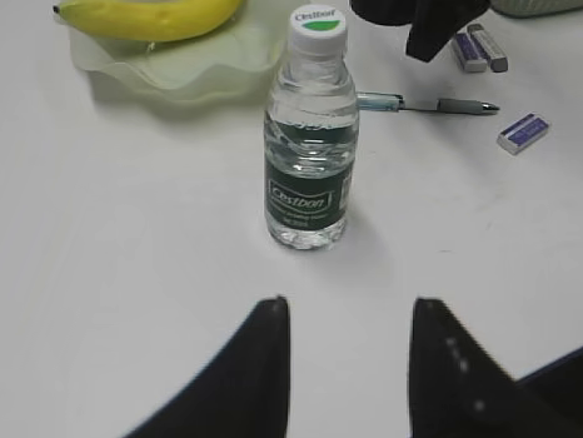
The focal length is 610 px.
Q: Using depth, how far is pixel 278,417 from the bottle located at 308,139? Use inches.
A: 10.2 inches.
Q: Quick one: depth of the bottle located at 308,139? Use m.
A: 0.352 meters.
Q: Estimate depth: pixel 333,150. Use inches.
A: 14.2 inches.
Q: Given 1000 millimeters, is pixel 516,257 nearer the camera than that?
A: Yes.
